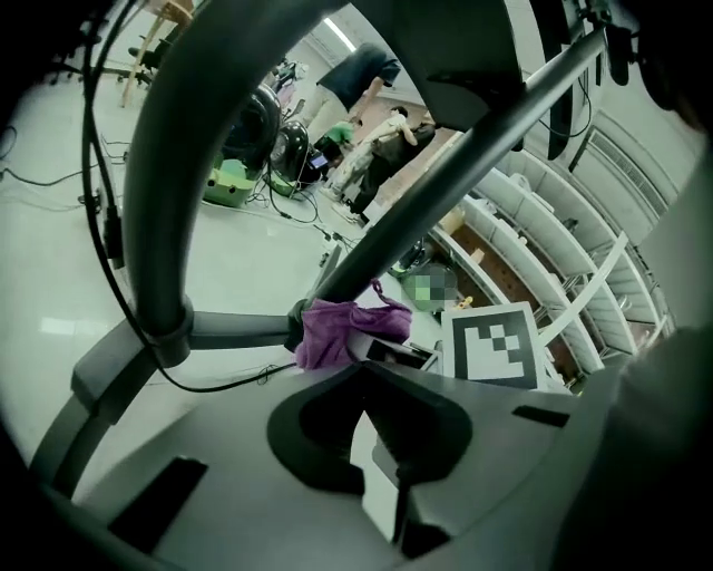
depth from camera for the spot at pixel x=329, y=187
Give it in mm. Roughly 2023 millimeters.
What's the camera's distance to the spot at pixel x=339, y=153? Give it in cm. About 223.3 centimeters from the camera.
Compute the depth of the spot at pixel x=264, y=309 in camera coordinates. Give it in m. Roughly 0.361 meters from the viewpoint.
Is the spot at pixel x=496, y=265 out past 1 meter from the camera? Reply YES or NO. YES
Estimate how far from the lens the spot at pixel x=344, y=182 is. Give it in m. Around 1.951 meters.
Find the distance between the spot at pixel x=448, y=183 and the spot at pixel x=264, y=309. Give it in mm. They're about 409 millimeters apart.
